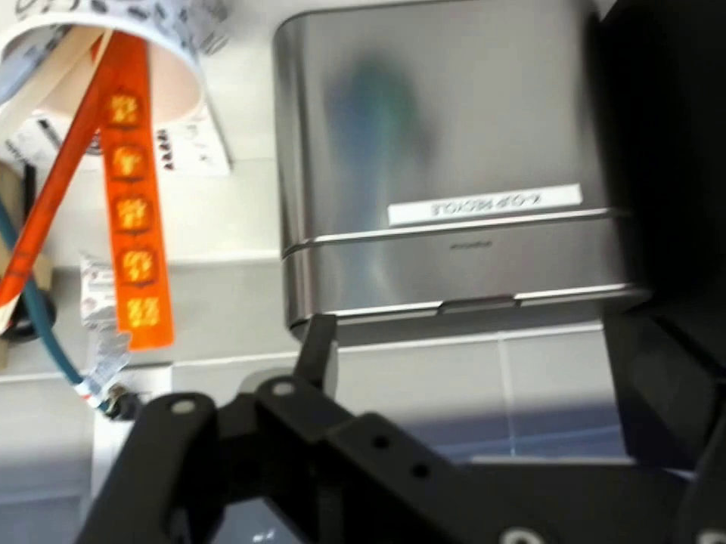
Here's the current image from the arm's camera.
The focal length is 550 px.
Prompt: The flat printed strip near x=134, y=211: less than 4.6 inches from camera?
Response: nope

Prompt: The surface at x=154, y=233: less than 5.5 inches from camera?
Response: nope

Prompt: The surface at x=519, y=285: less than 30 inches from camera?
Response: yep

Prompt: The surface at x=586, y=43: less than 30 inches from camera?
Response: yep

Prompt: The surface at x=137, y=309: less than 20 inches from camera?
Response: yep

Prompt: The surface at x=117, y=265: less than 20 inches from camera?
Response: yep

